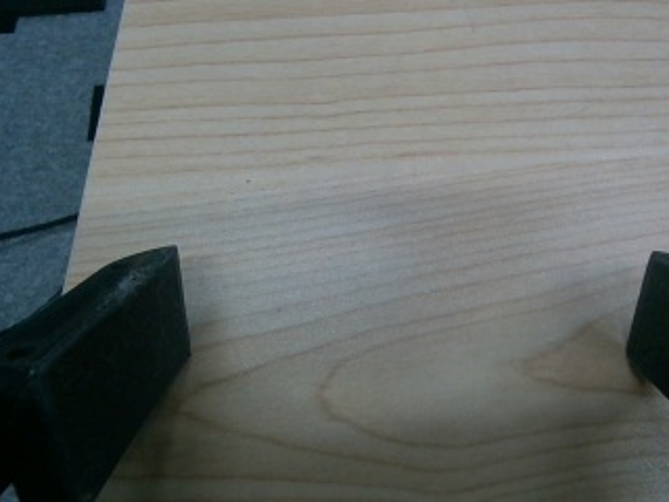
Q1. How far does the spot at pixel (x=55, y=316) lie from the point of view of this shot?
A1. 0.064 metres

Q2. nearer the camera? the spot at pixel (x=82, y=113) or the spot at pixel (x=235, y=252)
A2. The spot at pixel (x=235, y=252)

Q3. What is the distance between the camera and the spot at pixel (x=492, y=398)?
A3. 0.091 metres

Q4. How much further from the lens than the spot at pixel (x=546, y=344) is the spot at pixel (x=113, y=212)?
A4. 0.021 metres

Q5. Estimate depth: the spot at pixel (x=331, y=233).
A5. 0.109 metres

